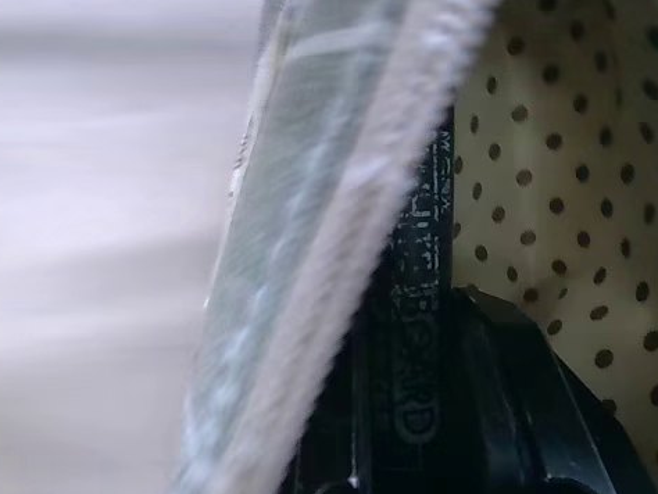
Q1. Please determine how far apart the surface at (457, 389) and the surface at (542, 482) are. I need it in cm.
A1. Approximately 1.6cm

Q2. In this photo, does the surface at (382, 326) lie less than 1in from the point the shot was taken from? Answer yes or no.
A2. No

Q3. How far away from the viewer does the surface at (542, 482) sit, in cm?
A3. Approximately 5.6cm

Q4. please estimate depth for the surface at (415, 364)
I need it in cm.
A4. Approximately 7.4cm

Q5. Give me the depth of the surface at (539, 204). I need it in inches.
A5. Approximately 4.1in

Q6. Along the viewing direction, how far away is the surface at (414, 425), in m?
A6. Approximately 0.073m

